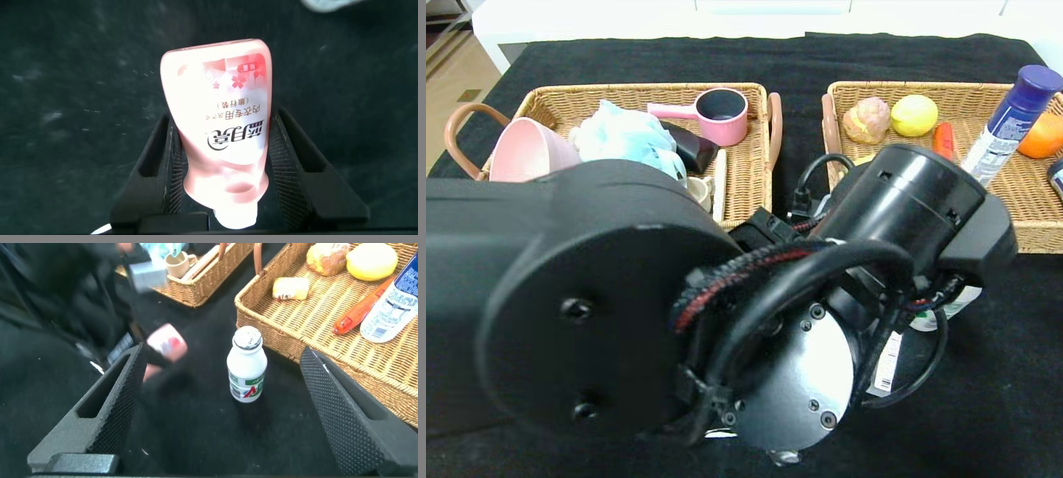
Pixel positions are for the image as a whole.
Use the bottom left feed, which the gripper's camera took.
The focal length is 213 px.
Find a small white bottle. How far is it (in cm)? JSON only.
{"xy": [247, 373], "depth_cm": 26.1}
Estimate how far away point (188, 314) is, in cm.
45.9
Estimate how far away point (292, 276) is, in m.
0.455
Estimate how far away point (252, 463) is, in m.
0.299
